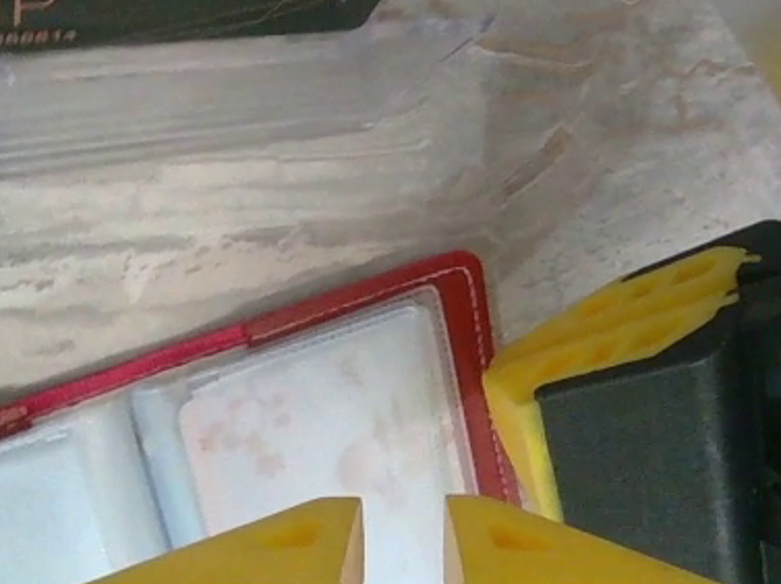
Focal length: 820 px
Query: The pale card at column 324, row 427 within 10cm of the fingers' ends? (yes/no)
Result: yes
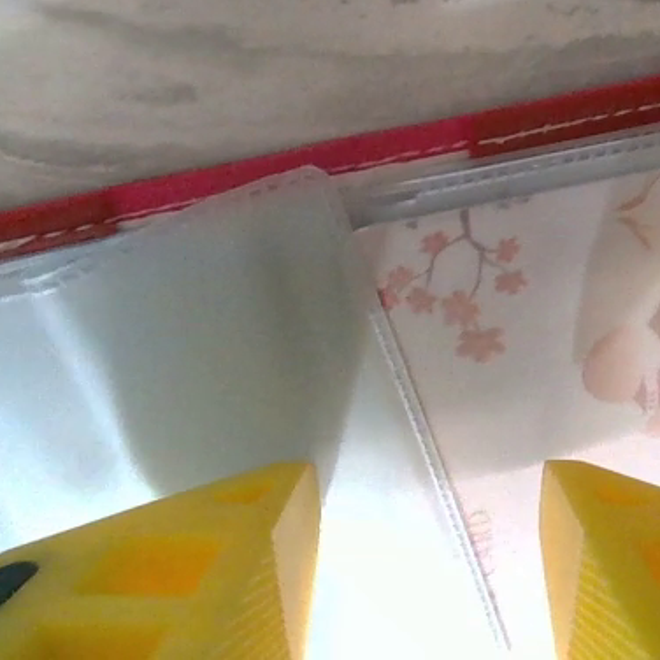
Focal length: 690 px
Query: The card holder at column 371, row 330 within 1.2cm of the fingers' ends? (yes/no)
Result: no
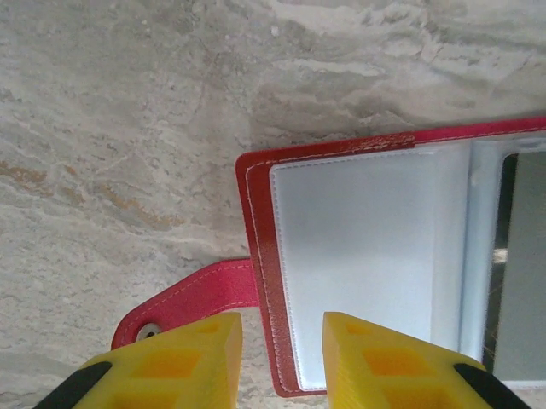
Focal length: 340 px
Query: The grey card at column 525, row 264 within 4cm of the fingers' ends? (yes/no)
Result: no
